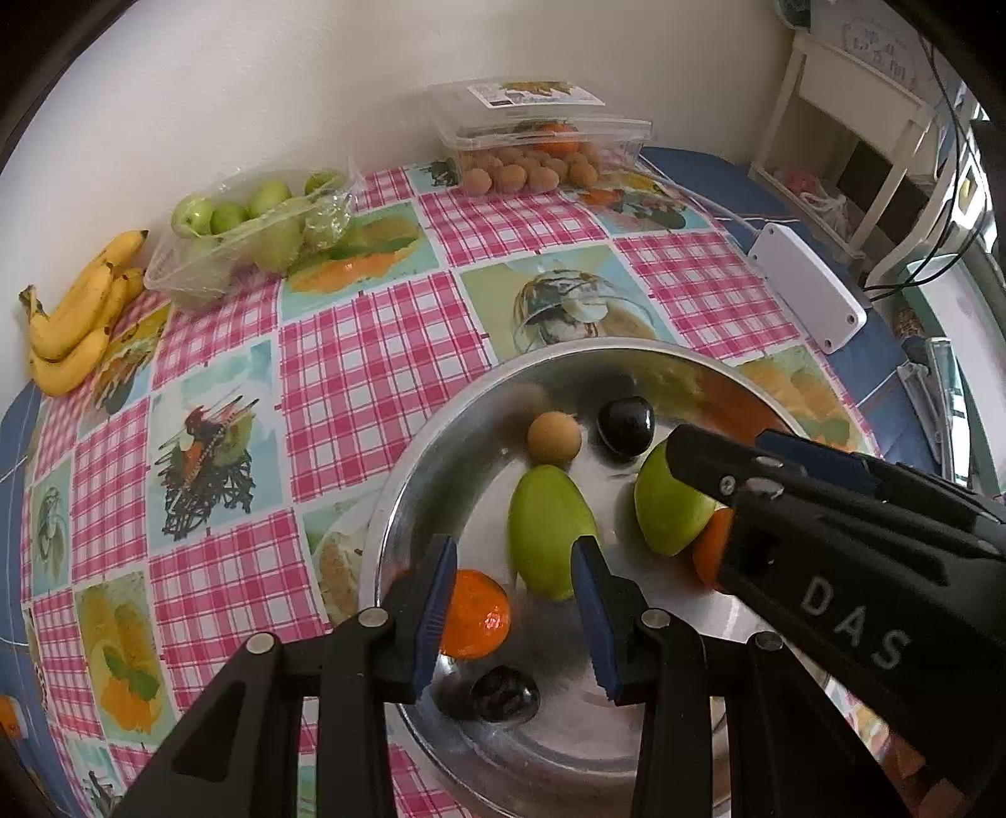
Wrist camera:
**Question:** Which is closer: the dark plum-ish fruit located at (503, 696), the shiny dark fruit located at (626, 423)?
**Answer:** That's the dark plum-ish fruit.

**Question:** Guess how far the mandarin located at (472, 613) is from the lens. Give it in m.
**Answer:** 0.132 m.

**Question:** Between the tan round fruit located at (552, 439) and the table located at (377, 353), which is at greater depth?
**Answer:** Probably the table.

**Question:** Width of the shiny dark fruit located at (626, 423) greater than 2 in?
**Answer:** No

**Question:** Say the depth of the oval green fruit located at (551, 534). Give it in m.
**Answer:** Somewhere near 0.146 m.

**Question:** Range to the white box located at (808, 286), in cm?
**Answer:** 22.6 cm or so.

